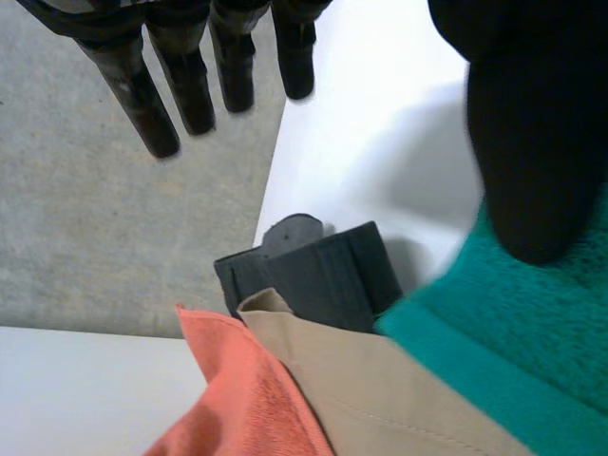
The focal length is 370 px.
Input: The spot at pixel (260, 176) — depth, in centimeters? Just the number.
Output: 61.7
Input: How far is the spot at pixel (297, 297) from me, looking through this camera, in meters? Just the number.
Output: 0.170
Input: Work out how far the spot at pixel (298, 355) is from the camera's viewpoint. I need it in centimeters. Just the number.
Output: 17.9
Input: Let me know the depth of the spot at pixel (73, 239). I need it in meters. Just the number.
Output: 0.559
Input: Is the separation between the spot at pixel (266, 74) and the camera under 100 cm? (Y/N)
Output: Y
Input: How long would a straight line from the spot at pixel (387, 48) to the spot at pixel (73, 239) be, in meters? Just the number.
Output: 0.519
